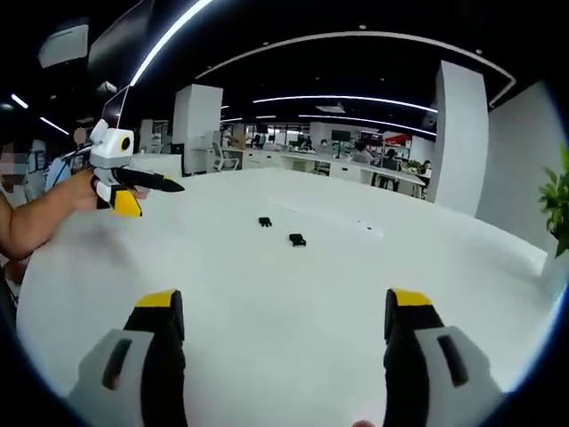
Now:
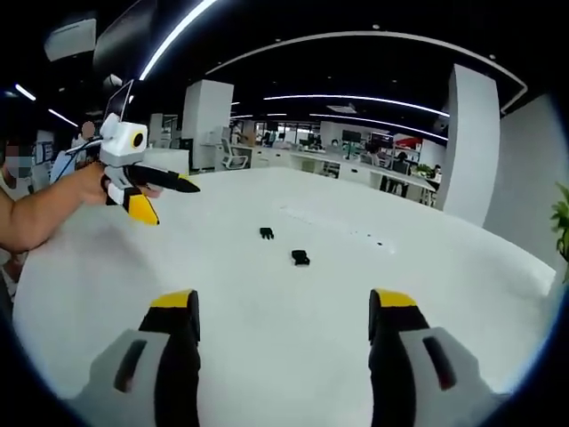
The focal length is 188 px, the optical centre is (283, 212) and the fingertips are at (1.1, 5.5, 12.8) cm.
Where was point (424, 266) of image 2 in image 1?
[416, 250]
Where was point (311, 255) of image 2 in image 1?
[307, 238]
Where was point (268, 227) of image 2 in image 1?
[266, 216]
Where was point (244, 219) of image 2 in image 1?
[237, 214]
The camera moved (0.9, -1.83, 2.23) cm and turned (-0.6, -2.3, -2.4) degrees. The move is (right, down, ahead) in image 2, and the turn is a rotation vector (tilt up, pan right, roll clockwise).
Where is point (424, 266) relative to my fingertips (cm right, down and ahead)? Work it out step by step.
In image 1: (416, 250)
Lens distortion: too large to triangulate
Depth ~ 24.4 cm
Right of the camera ~ 24.0 cm
Down from the camera ~ 9.3 cm
From the fingertips = (right, down, depth) - fingertips = (24.0, 9.3, 24.4) - (1.1, 5.5, 12.8) = (22.9, 3.8, 11.6) cm
Between the fingers? no
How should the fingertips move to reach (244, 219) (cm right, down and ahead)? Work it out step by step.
In image 1: (237, 214)
Lens distortion: small
With the camera's turn undone = (237, 214) rotated by (0.6, 2.3, 2.4) degrees = (245, 210)
Parallax in y = 210 - 219 = -9 px, too small to triangulate
Depth ~ 35.6 cm
Right of the camera ~ -7.6 cm
Down from the camera ~ 1.4 cm
From the fingertips = (right, down, depth) - fingertips = (-7.6, 1.4, 35.6) - (1.1, 5.5, 12.8) = (-8.7, -4.1, 22.8) cm
Between the fingers? no
